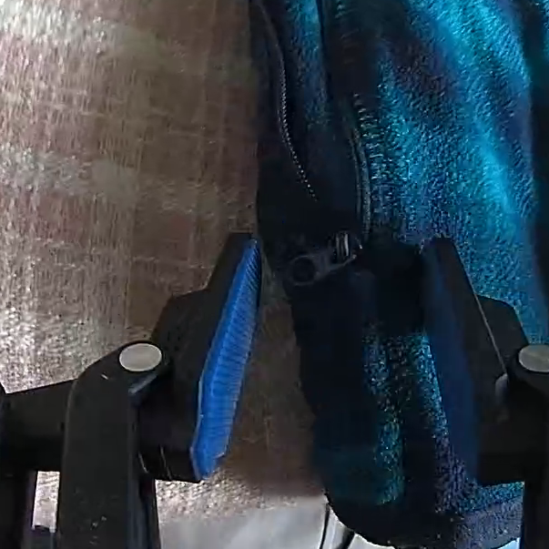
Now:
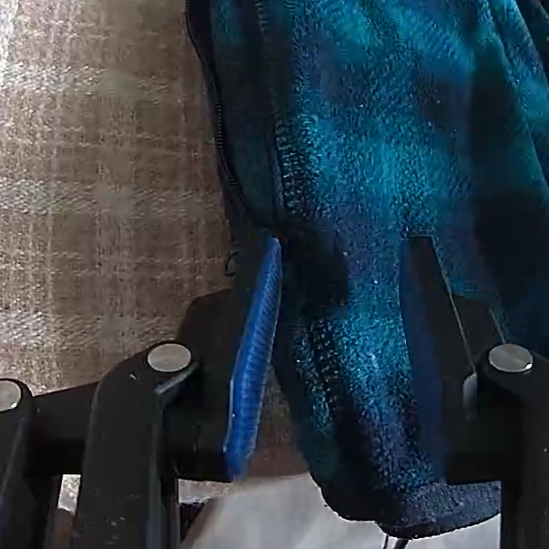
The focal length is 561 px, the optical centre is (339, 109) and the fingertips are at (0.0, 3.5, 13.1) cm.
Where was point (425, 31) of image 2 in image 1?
[504, 37]
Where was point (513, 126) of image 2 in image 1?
out of view
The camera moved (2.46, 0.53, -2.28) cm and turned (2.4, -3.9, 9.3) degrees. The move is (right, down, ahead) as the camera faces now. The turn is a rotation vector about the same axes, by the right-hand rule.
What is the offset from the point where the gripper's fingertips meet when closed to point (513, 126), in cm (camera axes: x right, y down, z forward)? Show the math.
In image 1: out of view, so can't triangulate
Depth: about 18.7 cm
Right of the camera: about 6.0 cm
Down from the camera: about 0.6 cm
Offset = (right, down, depth) - fingertips = (6.0, 0.6, 18.7) - (0.0, 3.5, 13.1) = (6.0, -2.9, 5.6) cm
Between the fingers? no
